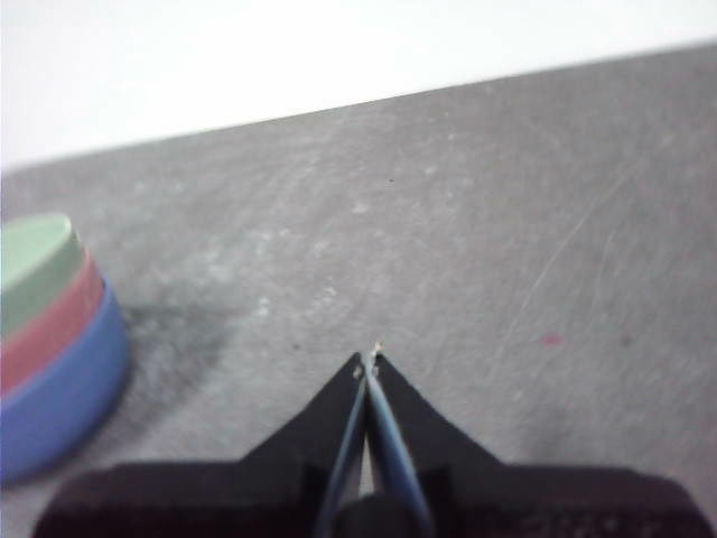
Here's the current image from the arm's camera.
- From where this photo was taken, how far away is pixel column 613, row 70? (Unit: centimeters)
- 61.8 cm
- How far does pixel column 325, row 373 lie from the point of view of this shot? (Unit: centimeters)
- 30.9 cm
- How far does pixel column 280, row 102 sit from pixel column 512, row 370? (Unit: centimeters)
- 64.7 cm
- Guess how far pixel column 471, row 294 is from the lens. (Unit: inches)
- 13.2 in
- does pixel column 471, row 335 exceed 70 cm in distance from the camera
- no
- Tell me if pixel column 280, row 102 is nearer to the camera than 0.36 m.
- no
